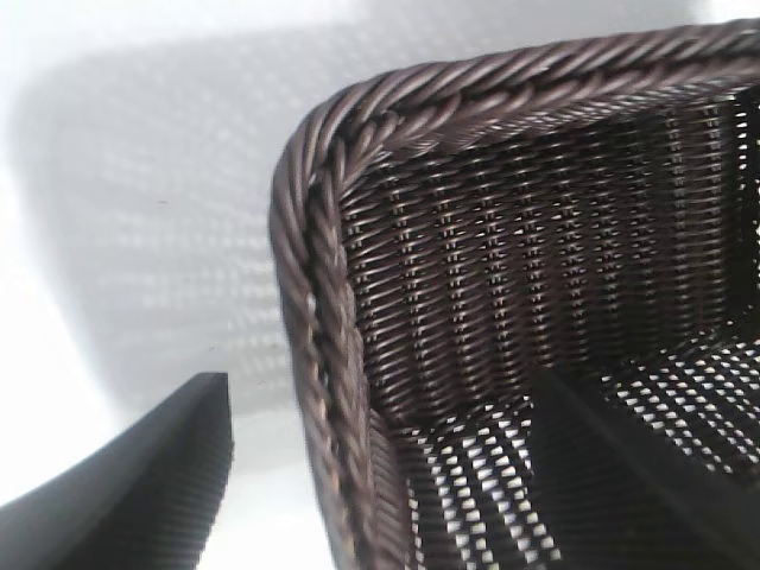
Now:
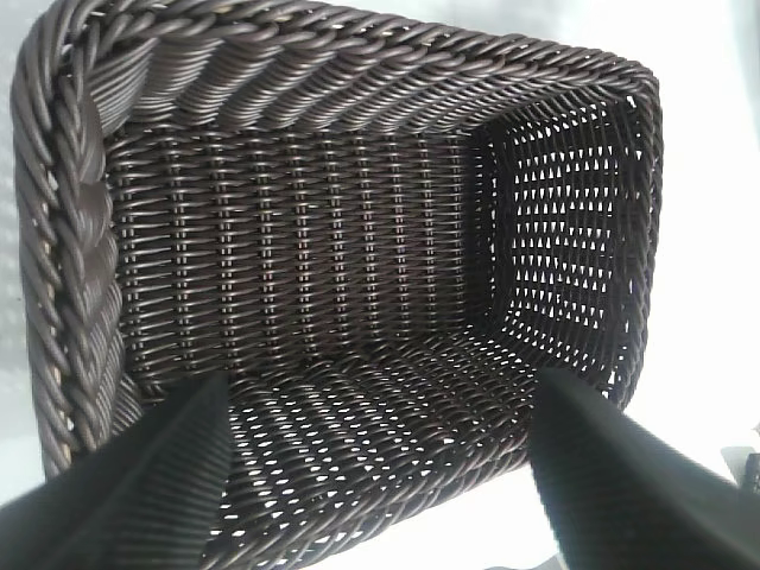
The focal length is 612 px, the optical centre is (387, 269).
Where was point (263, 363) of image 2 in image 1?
[498, 387]
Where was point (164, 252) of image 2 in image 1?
[397, 291]
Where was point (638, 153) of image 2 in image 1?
out of view
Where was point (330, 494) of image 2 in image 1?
hidden
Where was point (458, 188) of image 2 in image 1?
[717, 167]
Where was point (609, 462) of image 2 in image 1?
on the gripper
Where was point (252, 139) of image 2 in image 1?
[477, 159]
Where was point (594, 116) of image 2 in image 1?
out of view
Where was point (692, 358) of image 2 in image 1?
out of view
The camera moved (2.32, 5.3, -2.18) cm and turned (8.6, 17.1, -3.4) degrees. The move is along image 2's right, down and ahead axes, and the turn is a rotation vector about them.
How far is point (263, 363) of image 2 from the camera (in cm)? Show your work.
Same point in image 1: (498, 387)
Lens distortion: small
Corrected for the turn = (498, 387) rotated by (-8.6, -17.1, 3.4) degrees = (304, 486)
Shift in y = 486 - 363 = 123 px
Pixels from centre = 486 - 269 = 217 px
Depth = (focal length * move down - pixels from centre * move ahead) / shift = (612 * 5.3 - 217 * (-2.18)) / 123 = (3243.6 - (-473.06)) / 123 = 3716.66 / 123 = 30.2 cm
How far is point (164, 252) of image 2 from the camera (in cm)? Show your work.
Same point in image 1: (397, 291)
Lens distortion: small
Corrected for the turn = (397, 291) rotated by (-8.6, -17.1, 3.4) degrees = (204, 383)
Shift in y = 383 - 252 = 131 px
Pixels from centre = 383 - 269 = 114 px
Depth = (focal length * move down - pixels from centre * move ahead) / shift = (612 * 5.3 - 114 * (-2.18)) / 131 = (3243.6 - (-248.52)) / 131 = 3492.12 / 131 = 26.7 cm
